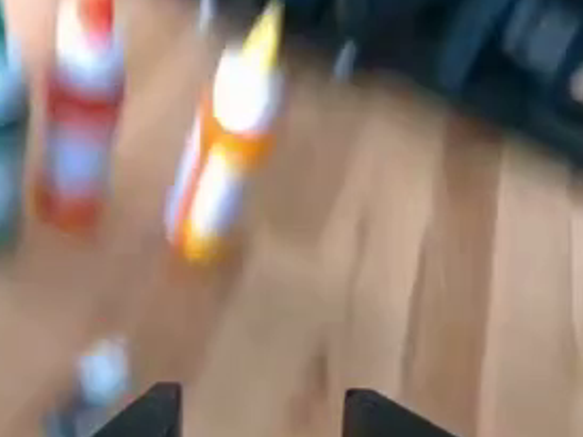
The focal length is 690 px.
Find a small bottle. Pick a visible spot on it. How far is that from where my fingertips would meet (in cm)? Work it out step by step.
Where the fingertips would meet: pixel (276, 423), depth ≈ 11.0 cm
Small bottle: pixel (235, 122), depth ≈ 28.4 cm
Forward = object depth − fingertip depth = 28.4 − 11.0 = 17.4 cm
Right of the fingertips ≈ -0.1 cm
Down from the fingertips ≈ -9.3 cm
Distance = √(forward² + right² + down²) = √(17.4² + (-0.1)² + (-9.3)²) = 19.7 cm
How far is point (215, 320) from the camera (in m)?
0.326
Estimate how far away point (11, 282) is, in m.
0.309
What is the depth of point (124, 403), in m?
0.286
